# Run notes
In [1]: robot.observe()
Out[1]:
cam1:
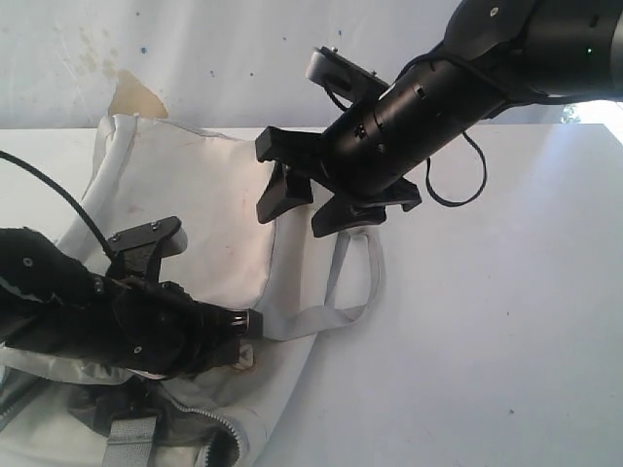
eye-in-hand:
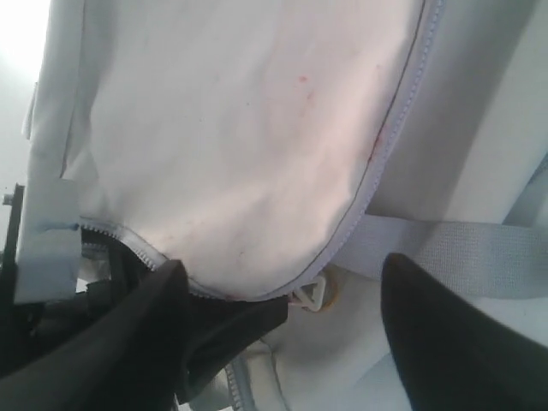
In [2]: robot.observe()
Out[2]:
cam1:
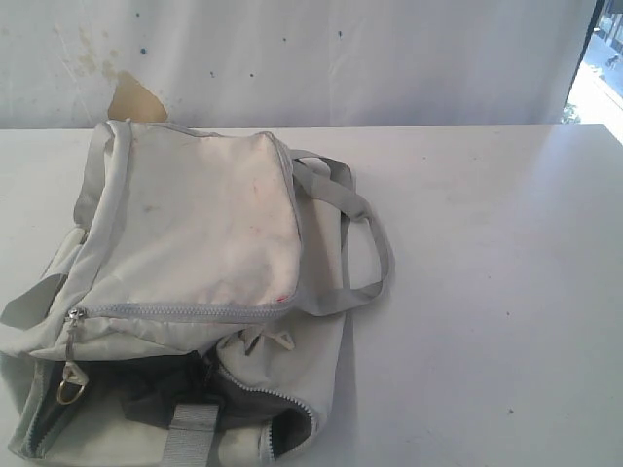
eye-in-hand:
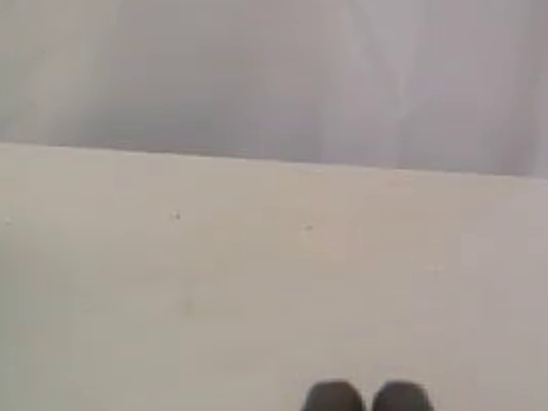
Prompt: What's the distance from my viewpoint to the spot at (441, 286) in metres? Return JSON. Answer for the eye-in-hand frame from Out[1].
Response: {"result_m": 0.095}

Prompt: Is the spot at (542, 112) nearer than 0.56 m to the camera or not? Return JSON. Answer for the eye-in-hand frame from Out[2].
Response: {"result": false}

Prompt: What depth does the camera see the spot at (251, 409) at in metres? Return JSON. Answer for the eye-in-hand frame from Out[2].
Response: {"result_m": 0.478}

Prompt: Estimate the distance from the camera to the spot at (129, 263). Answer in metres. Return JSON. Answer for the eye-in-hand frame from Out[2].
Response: {"result_m": 0.600}

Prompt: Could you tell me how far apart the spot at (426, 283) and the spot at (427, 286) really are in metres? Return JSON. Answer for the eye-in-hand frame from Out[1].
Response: {"result_m": 0.001}

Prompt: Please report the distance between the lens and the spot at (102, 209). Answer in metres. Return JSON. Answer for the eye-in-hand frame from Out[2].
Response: {"result_m": 0.665}

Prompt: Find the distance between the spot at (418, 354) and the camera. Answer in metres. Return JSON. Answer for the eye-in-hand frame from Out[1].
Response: {"result_m": 0.094}

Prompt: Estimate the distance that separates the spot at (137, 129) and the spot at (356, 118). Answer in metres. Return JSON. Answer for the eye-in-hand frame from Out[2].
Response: {"result_m": 0.169}

